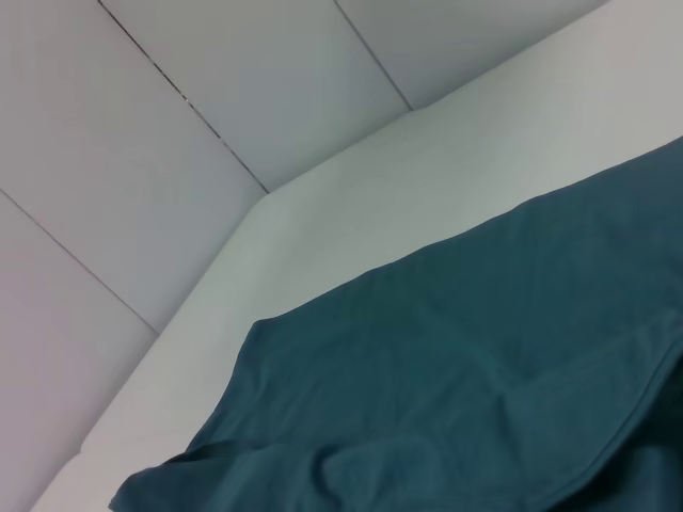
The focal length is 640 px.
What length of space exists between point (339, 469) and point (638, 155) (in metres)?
0.333

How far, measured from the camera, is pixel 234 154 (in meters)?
1.212

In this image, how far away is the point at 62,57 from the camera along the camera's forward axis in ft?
3.345

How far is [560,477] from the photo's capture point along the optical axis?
334 millimetres

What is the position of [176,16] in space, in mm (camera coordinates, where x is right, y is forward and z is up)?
(-273, 1042, 389)

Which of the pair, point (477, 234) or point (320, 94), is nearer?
point (477, 234)

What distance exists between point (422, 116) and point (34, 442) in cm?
70.6

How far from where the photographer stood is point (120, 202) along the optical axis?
3.435 ft

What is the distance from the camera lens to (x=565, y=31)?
830 mm

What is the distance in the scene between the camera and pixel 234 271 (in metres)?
1.017

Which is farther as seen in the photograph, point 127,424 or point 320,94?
point 320,94

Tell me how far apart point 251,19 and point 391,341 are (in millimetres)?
653

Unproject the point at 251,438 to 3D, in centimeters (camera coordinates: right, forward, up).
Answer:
(-8.5, 57.5, -15.9)

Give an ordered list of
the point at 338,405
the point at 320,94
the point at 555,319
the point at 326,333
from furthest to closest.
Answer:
the point at 320,94 → the point at 326,333 → the point at 338,405 → the point at 555,319

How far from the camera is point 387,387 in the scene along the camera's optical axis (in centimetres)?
50.1

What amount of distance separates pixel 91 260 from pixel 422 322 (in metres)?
0.643

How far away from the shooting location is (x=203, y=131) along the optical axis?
3.881 ft

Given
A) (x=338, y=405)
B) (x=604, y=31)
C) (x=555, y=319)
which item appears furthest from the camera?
(x=604, y=31)

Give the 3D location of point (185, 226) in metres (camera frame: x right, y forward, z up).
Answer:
(-0.282, 1.126, 0.057)

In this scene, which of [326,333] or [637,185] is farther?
[326,333]

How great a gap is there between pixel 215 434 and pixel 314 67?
61.6 cm

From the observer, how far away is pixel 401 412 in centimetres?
46.5

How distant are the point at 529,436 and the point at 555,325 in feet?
0.286
